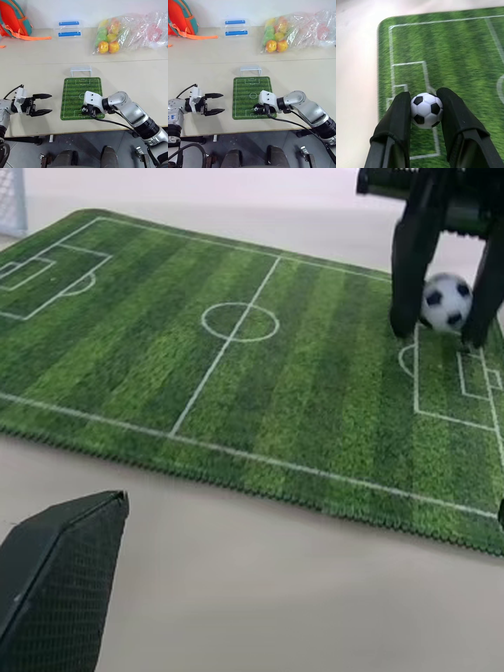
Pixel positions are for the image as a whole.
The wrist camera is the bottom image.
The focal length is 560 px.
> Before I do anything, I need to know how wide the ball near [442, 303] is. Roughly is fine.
2 cm
